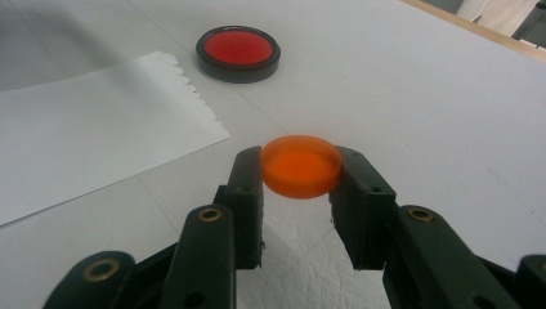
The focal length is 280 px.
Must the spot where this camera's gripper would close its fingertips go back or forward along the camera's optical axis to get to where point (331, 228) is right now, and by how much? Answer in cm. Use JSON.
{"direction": "forward", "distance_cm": 3.4}

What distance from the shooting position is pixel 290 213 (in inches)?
5.90

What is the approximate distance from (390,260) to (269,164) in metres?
0.04

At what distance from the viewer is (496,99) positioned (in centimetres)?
24.1

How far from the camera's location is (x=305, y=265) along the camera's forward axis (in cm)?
13.3

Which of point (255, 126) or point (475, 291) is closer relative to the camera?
point (475, 291)

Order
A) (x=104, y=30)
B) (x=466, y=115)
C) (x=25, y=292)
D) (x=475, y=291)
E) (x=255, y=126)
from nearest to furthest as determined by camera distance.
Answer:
1. (x=475, y=291)
2. (x=25, y=292)
3. (x=255, y=126)
4. (x=466, y=115)
5. (x=104, y=30)

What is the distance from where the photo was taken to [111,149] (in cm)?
16.4

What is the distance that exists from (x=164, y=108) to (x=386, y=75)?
18.9cm

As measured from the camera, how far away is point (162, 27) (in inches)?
10.21

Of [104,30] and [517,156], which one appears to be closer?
[517,156]

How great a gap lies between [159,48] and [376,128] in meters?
0.19

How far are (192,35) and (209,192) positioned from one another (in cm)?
17.1

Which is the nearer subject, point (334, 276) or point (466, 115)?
point (334, 276)

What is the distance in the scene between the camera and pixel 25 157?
154 mm

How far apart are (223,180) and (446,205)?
13.1 centimetres

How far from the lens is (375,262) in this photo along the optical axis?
0.225 ft

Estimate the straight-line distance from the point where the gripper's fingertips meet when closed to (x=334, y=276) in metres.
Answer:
0.06

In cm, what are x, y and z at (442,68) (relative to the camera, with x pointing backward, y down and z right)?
(-26.5, -8.1, 16.2)

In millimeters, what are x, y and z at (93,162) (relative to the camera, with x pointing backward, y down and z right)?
(-156, 5, -101)

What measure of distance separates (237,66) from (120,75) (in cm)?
8.8

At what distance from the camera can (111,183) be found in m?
0.15

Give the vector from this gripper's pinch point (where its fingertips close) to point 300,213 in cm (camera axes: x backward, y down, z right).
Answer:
(-3.8, 2.5, 0.6)

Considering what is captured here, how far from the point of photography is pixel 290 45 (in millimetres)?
263

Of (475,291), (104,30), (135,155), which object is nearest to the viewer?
(475,291)

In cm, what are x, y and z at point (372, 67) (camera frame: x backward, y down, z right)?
(-25.4, -7.9, 9.1)

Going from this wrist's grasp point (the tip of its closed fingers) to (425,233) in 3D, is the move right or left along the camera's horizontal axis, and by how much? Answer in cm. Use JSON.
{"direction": "right", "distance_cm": 2.2}
